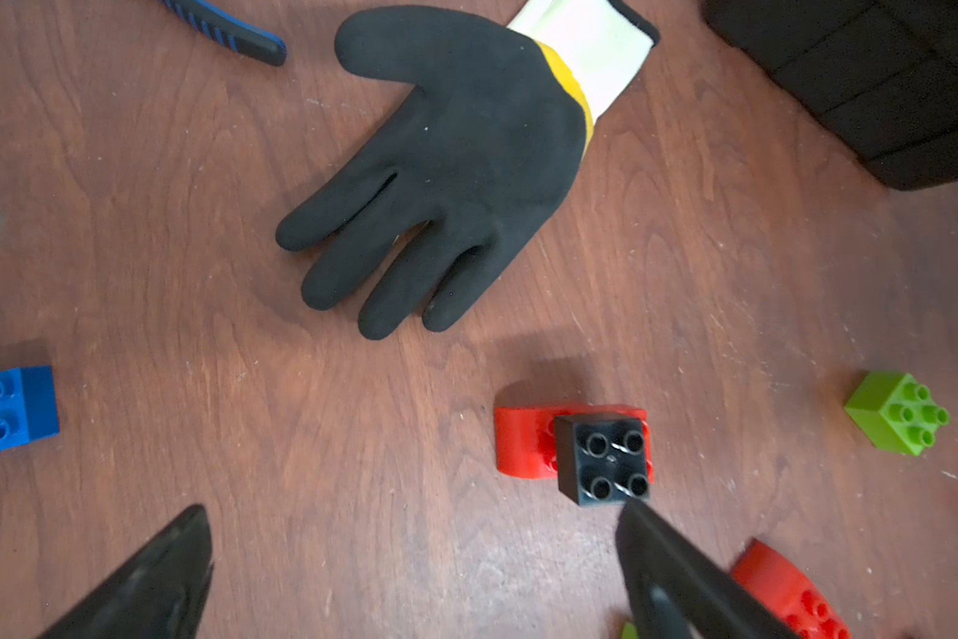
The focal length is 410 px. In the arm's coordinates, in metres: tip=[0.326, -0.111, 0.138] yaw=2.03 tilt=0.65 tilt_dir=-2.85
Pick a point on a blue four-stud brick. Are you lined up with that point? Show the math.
Blue four-stud brick: at (0, 412)
Spot straight below the gripper: (389, 426)
Error right in the picture ≈ -0.170 m
Error up in the picture ≈ 0.013 m
Picture right, in the arm's axes = (cos(yaw), sin(yaw)) = (cos(2.03), sin(2.03)) = (-0.443, 0.896)
Picture up, in the arm's axes = (-sin(yaw), cos(yaw)) = (-0.896, -0.443)
Move = error right × picture right + error up × picture up = -0.170 × (-0.443, 0.896) + 0.013 × (-0.896, -0.443) = (0.064, -0.158) m
Goal = tip + move = (0.326, -0.111) + (0.064, -0.158) = (0.390, -0.269) m
Length of the move = √(0.064² + (-0.158)²) = 0.170 m
Lined up (within 0.02 m)? 0.170 ≥ 0.02, so no
